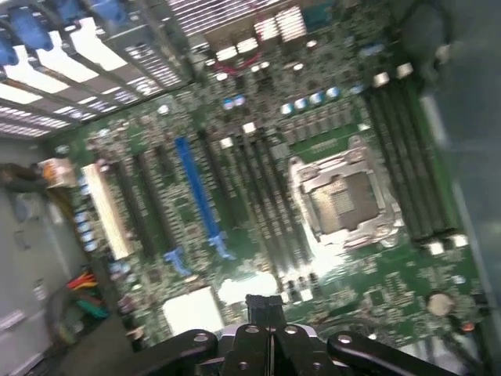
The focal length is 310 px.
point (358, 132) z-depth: 10.5in
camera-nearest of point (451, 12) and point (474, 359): point (451, 12)
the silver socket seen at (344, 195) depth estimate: 10.6in
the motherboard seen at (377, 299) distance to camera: 10.9in
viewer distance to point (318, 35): 10.4in
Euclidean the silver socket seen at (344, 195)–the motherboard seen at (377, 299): 3.9in
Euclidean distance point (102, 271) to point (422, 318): 11.3in
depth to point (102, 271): 10.5in
